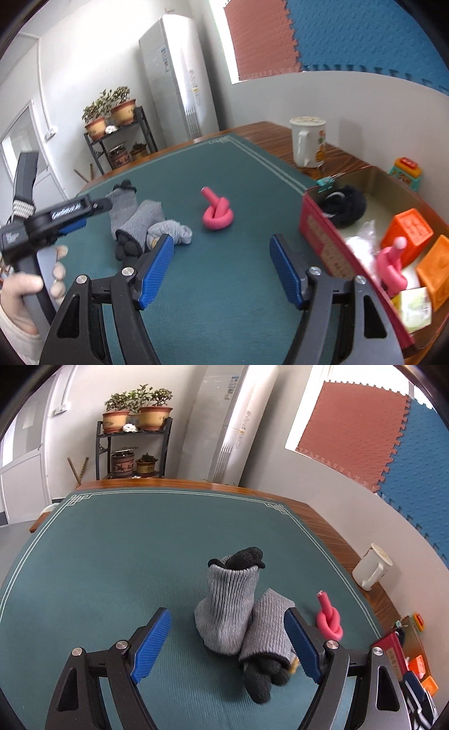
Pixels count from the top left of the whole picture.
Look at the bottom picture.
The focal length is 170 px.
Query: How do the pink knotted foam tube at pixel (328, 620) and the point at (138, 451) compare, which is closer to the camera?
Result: the pink knotted foam tube at pixel (328, 620)
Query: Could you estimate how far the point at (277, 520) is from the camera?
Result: 46.3cm
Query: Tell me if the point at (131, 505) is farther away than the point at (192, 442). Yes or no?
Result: no
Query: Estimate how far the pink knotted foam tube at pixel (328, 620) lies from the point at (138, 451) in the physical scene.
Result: 167.4cm
